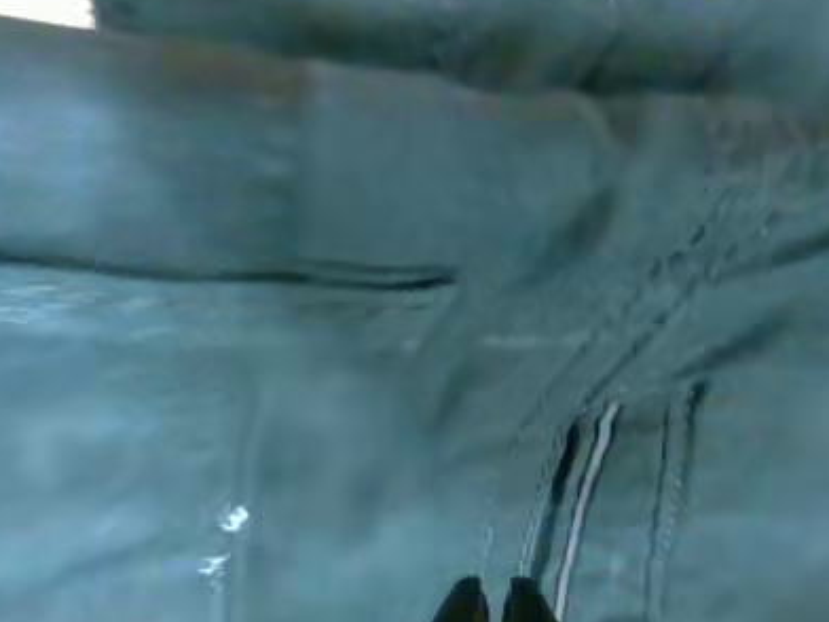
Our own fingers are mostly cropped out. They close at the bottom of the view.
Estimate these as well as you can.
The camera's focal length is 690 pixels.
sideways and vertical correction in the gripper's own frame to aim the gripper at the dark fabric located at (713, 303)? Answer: It's 1.7 in to the right and 0.9 in up.
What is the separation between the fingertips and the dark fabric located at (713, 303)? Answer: About 3.1 in straight-line.
